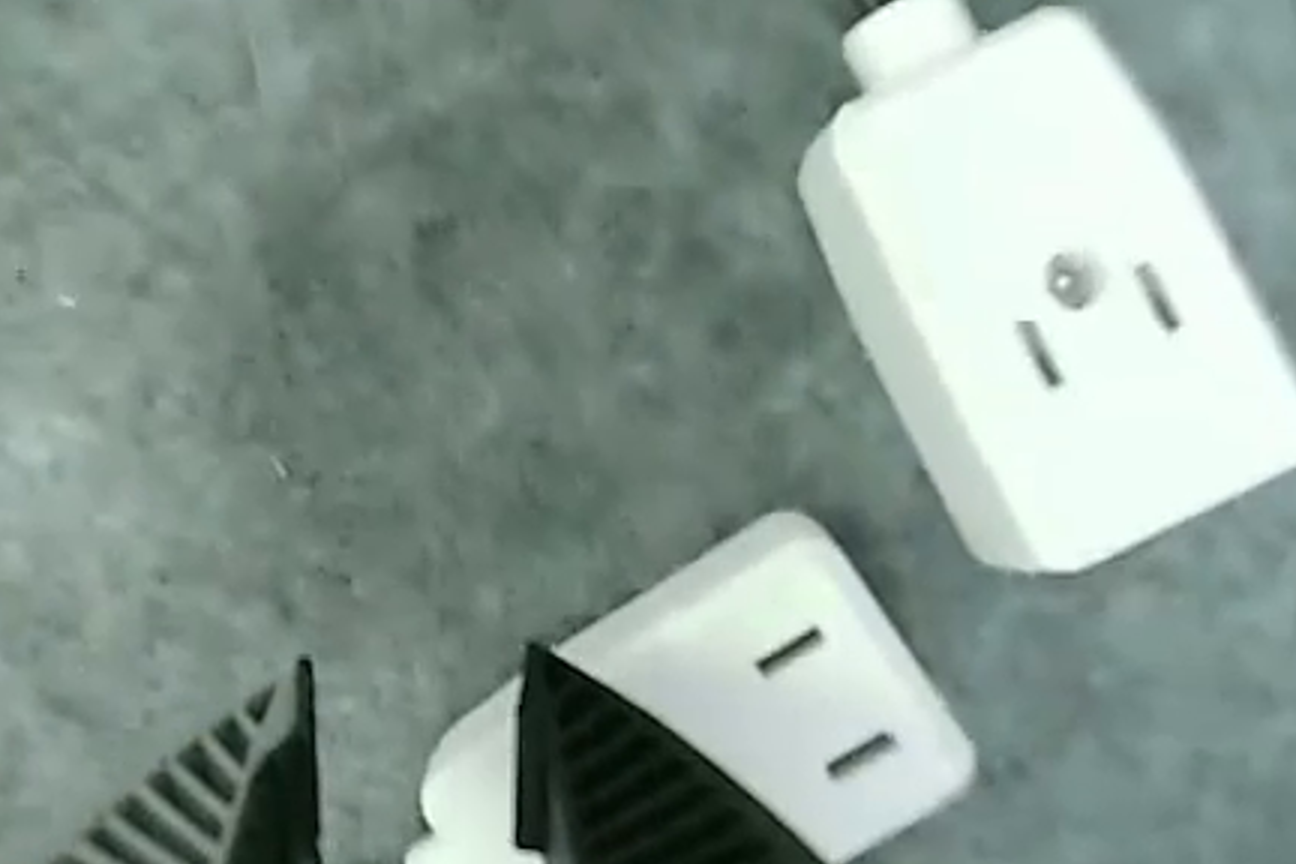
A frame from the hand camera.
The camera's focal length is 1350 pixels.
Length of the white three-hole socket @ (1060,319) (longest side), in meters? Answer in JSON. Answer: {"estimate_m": 0.056}
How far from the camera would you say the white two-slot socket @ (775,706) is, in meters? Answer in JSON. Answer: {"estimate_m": 0.129}
